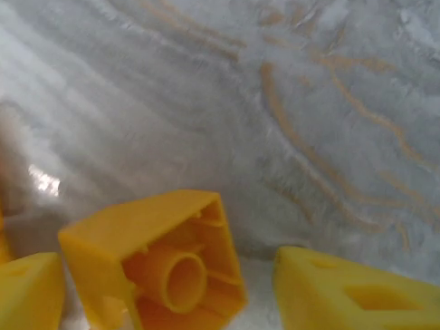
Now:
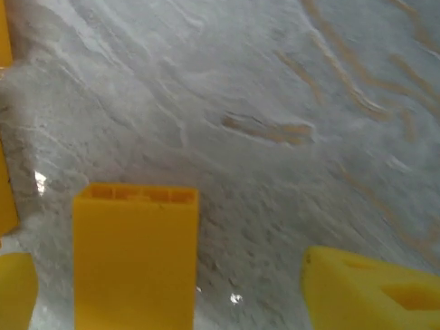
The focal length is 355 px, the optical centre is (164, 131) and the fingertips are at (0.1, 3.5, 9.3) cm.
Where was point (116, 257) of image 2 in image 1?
out of view
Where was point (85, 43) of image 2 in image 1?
[74, 186]
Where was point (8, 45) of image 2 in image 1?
out of view
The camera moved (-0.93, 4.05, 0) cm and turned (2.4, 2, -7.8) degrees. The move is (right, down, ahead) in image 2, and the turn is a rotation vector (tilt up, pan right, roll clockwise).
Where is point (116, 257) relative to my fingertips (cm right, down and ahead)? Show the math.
Same point in image 1: out of view, so can't triangulate
Depth ≈ 8.9 cm
Right of the camera = (x − centre x) × depth / focal length = (116 − 164) × 8.9 / 355 = -1.2 cm
Down from the camera = (y − centre y) × depth / focal length = (257 − 131) × 8.9 / 355 = 3.2 cm
From the fingertips = (right, down, depth) − fingertips = (-1.2, 3.2, 8.9) − (0.1, 3.5, 9.3) = (-1.3, -0.3, -0.4) cm
Would closing now pinch that exact spot? yes
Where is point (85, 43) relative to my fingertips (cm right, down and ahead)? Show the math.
Same point in image 1: (74, 186)
Lens distortion: small
Without the rotation = (74, 186) rotated by (-2.4, -2, 7.8) degrees = (52, 188)
Parallax in y = 188 − 43 = 145 px
Pixels from centre = 188 − 131 = 57 px
Depth = (focal length × move down − pixels from centre × move ahead) / parallax = (355 × 4.05 − 57 × 0) / 145 = (1437.75 − 0) / 145 = 1437.75 / 145 = 9.9 cm
Right of the camera = (x − centre x) × depth / focal length = (85 − 164) × 9.9 / 355 = -2.2 cm
Down from the camera = (y − centre y) × depth / focal length = (43 − 131) × 9.9 / 355 = -2.5 cm
From the fingertips = (right, down, depth) − fingertips = (-2.2, -2.5, 9.9) − (0.1, 3.5, 9.3) = (-2.3, -6.0, 0.6) cm
Would closing now pinch that exact spot? no
